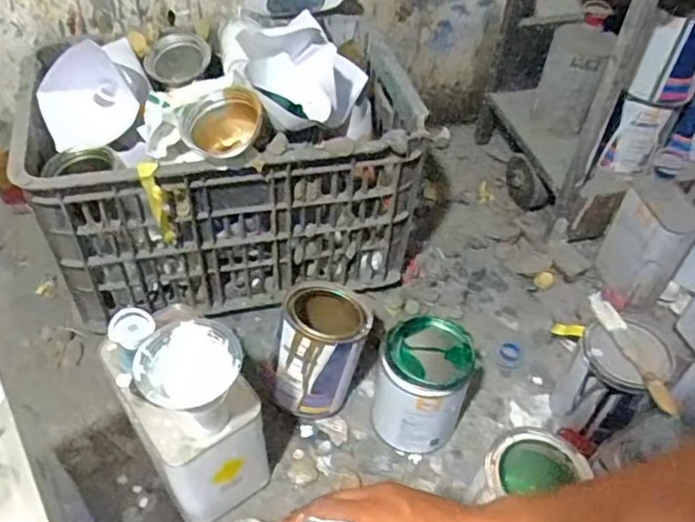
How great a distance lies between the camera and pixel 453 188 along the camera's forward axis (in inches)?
45.80

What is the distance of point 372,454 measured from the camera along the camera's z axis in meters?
0.762

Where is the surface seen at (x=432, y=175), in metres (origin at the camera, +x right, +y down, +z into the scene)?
(0.157, -0.159, 1.171)

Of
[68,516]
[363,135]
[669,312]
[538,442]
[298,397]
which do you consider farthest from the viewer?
[669,312]

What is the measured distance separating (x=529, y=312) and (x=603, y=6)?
0.474 metres

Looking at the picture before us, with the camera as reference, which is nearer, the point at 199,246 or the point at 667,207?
the point at 199,246

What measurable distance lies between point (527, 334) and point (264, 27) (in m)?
0.593

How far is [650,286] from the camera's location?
938 millimetres

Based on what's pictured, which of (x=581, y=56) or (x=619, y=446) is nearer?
(x=619, y=446)

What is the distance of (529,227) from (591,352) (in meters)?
0.364

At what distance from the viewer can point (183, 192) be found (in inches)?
28.59

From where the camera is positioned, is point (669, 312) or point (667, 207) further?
point (669, 312)

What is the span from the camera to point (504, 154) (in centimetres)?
121.0

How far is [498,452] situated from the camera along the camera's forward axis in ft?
2.140

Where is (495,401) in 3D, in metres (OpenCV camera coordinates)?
(0.199, 0.189, 0.855)

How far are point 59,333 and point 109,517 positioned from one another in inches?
11.36

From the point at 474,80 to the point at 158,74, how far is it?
24.56 inches

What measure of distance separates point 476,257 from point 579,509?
26.78 inches

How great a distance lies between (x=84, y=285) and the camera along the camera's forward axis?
0.791m

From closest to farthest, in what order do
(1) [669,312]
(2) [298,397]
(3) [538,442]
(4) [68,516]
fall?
(4) [68,516]
(3) [538,442]
(2) [298,397]
(1) [669,312]

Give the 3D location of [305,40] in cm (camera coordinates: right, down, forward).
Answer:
(-5.5, -28.6, 81.6)

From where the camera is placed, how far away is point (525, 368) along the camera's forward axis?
35.38 inches

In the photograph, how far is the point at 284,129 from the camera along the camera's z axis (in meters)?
0.716
